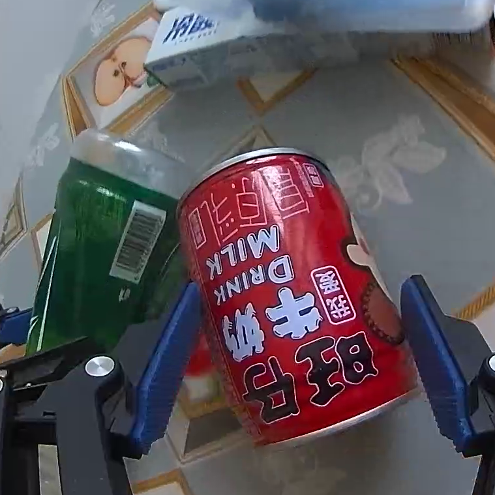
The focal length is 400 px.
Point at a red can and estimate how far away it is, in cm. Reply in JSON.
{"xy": [310, 353], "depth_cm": 9.9}
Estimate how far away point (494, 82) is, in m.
0.167
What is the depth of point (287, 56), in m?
0.207
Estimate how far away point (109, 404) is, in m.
0.067
